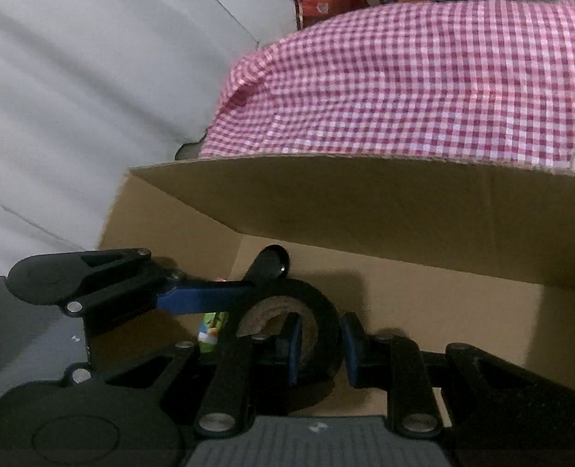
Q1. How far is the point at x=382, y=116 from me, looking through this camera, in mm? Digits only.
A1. 251

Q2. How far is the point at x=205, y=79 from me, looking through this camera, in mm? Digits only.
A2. 1182

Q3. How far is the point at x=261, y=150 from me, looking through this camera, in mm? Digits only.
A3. 313

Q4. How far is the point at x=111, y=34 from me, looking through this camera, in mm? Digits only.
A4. 886

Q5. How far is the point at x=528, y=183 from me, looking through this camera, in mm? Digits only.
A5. 82

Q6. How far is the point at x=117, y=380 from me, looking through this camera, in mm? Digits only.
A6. 69

